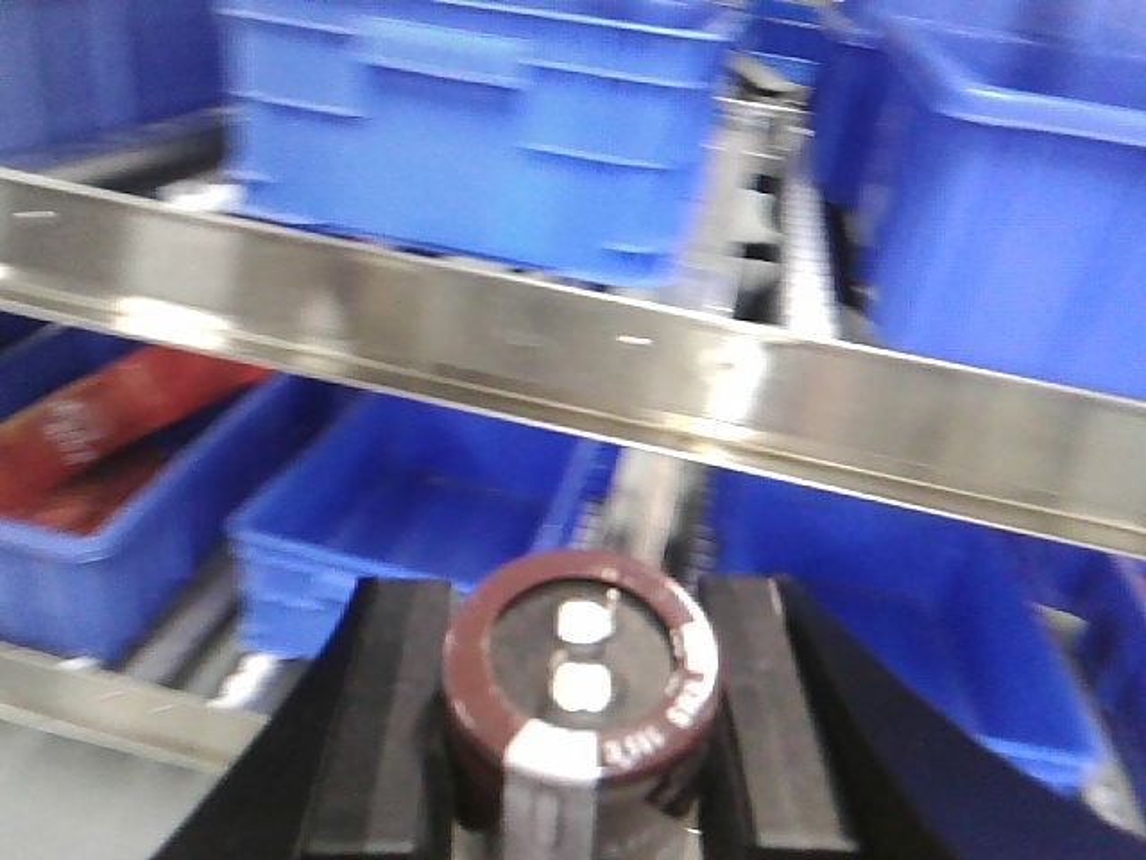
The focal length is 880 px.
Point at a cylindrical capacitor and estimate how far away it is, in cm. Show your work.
Location: (582, 694)
Edges: (448, 705), (717, 705)
Size in pixels = 717 - 448 = 269 px
Physical size ~ 2.8 cm
Depth = focal length * physical size / size in pixels = 880 * 2.8 / 269 = 9.2 cm
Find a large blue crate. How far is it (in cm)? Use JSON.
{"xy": [530, 135], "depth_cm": 56.7}
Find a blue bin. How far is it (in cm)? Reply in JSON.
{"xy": [921, 583], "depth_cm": 127.6}
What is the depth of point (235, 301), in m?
0.581
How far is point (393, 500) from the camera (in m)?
1.335
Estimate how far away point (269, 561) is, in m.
0.999
